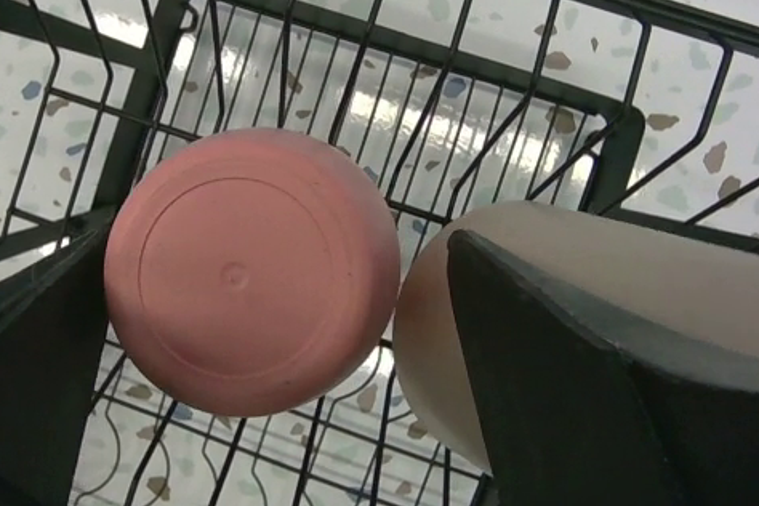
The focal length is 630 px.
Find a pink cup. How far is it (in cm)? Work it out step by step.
Pixel: (250, 269)
Edges: (121, 342), (383, 200)
Span in pixels = √((383 − 121)² + (342 − 200)²) = 298 px
True span ≈ 5.8 cm
Depth = focal length × true span ÷ span in pixels = 630 × 5.8 ÷ 298 = 12.3 cm
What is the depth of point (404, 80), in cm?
41.7
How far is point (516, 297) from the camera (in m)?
0.106
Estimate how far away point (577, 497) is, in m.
0.084
